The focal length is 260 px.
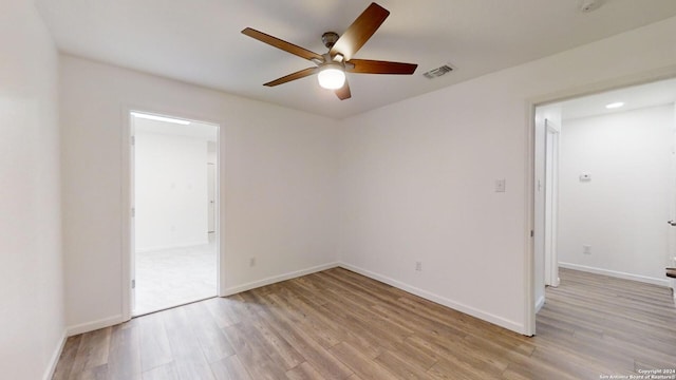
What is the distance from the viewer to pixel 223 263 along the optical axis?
10.4ft

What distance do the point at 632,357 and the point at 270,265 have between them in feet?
11.9

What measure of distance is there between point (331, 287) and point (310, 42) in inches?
113

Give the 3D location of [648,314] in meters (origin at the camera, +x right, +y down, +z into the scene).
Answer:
(3.25, 1.30, 2.70)

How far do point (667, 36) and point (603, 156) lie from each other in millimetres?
3028

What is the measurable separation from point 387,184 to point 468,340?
6.66 ft

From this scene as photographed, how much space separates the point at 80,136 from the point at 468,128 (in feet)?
12.5

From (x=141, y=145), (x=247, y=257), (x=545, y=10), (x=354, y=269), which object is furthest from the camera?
(x=141, y=145)

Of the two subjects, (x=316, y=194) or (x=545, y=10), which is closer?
(x=545, y=10)

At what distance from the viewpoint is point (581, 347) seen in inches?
84.6

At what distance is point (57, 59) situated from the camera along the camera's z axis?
2.20 m

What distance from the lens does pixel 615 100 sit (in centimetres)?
341

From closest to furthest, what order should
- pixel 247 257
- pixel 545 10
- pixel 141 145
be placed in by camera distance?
pixel 545 10, pixel 247 257, pixel 141 145

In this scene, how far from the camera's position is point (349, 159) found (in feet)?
13.9

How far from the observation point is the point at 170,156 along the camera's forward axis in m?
5.79

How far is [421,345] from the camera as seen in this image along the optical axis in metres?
2.19

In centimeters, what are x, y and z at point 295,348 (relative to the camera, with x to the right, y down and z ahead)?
(-36, 133, 216)

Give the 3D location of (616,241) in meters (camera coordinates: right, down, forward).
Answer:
(4.21, 0.77, 3.89)

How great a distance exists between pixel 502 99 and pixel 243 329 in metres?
3.34

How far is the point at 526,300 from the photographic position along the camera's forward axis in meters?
2.36

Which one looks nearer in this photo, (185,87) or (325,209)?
(185,87)

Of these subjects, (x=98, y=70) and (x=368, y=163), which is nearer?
(x=98, y=70)

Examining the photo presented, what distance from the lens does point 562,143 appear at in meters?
4.42
